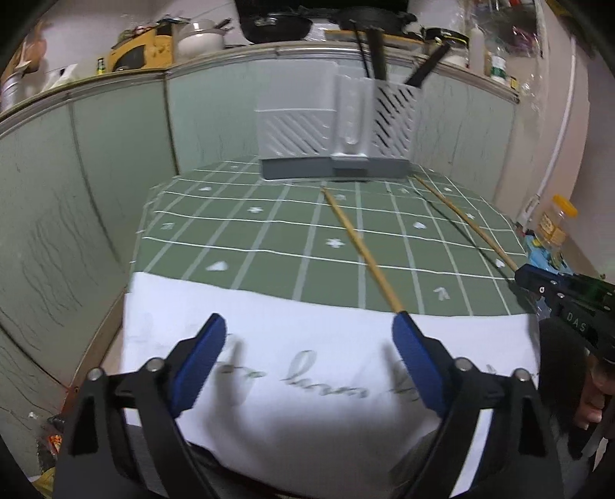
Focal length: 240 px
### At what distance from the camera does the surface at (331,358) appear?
Its depth is about 13.5 centimetres.

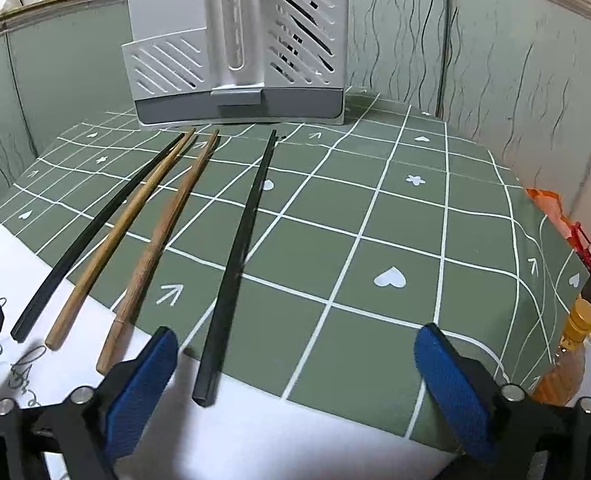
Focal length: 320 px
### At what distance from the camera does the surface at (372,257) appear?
Its depth is about 15.9 centimetres.

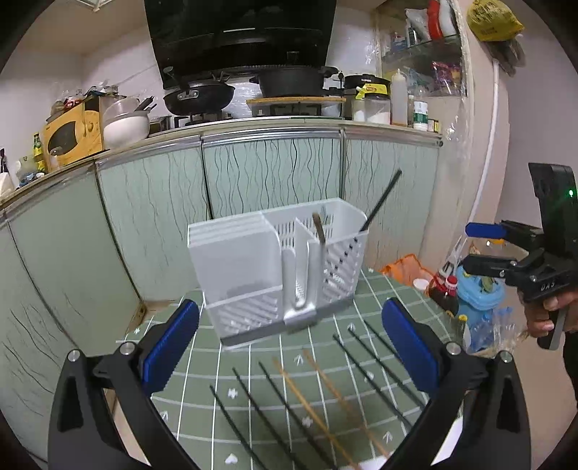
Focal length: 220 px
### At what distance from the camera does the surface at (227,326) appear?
Its depth is about 28.2 centimetres.

